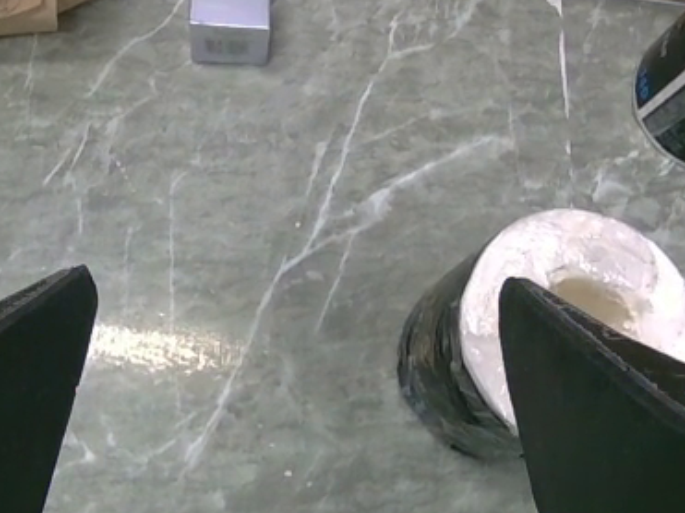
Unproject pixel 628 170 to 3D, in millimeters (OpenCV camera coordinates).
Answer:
(170, -51, 430)

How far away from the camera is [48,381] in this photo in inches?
5.03

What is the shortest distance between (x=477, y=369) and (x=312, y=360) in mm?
115

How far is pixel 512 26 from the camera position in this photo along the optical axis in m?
0.447

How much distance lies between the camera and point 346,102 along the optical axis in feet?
1.358

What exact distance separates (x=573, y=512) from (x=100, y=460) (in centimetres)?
28.0

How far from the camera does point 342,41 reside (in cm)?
42.5

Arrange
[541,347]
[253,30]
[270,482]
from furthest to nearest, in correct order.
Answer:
1. [253,30]
2. [270,482]
3. [541,347]

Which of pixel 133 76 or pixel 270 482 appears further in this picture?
pixel 133 76

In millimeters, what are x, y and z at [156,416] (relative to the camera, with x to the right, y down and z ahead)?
(-90, 76, 350)

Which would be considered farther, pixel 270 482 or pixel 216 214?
pixel 216 214

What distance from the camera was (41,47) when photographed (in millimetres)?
394

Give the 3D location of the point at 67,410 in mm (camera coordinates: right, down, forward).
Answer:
(-53, 29, 139)

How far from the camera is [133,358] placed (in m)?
0.356

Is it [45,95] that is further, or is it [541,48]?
[541,48]

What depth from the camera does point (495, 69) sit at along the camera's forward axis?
0.436 meters

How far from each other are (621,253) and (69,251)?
26.1 cm

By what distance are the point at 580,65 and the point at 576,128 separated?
0.147 feet

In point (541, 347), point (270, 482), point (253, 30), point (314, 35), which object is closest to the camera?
point (541, 347)

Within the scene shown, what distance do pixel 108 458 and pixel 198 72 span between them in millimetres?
211

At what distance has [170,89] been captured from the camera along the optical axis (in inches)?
15.71

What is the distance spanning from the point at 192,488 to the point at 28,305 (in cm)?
24.5

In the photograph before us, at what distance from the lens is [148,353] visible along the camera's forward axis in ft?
1.174
